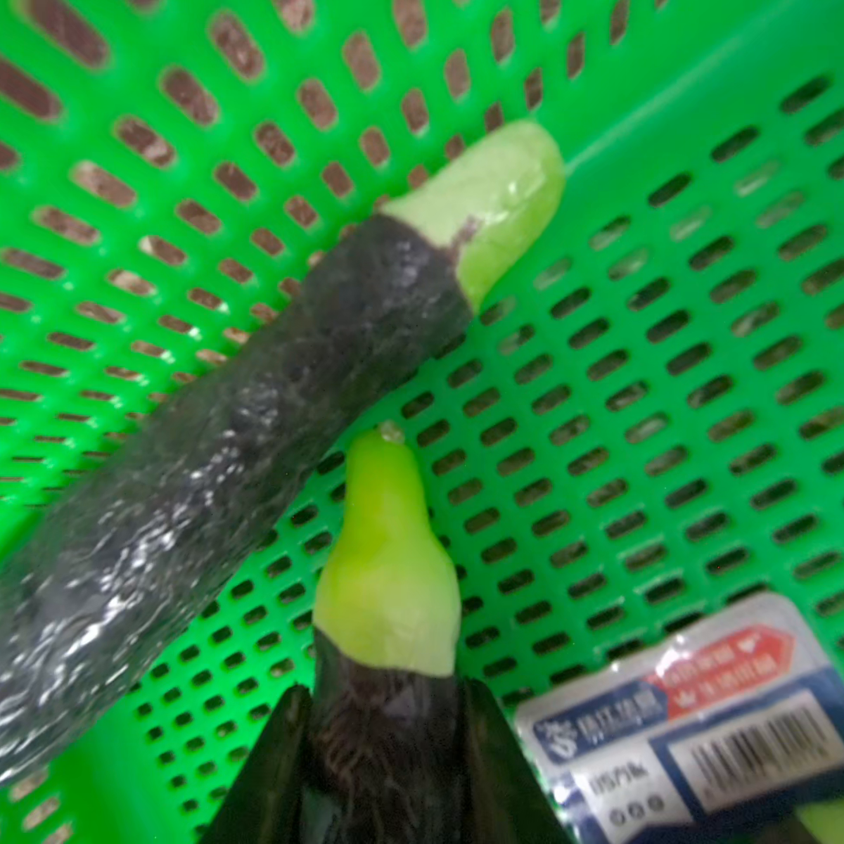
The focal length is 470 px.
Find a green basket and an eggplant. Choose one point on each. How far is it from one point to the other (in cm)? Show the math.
Green basket: pixel (806, 218), depth ≈ 8.2 cm
Eggplant: pixel (388, 621), depth ≈ 7.3 cm
Difference in the image plane ≈ 9.6 cm
Depth difference = 8.2 - 7.3 = 0.9 cm
Distance = √(difference in the image plane² + depth difference²) = √(9.6² + 0.9²) = 9.6 cm
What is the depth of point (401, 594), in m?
0.074
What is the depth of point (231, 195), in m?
0.065
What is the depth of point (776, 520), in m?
0.085
